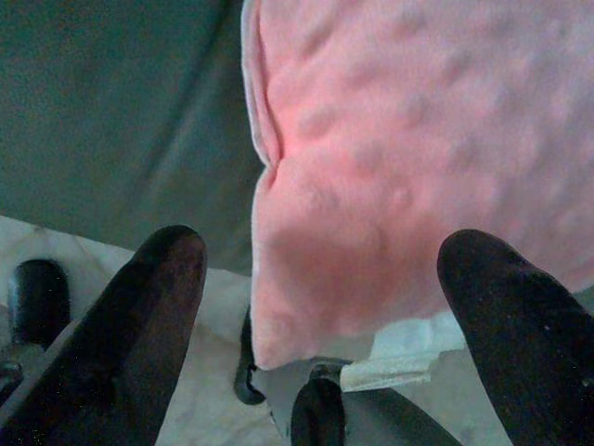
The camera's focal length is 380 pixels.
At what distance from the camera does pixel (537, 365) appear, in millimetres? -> approx. 65 mm
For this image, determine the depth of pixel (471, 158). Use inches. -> approx. 4.6 in
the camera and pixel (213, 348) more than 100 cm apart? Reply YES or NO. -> NO
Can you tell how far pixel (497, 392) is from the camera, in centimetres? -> approx. 7.6 cm
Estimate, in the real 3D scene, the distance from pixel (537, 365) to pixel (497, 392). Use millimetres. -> approx. 15 mm
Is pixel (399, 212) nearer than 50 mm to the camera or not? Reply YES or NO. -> NO
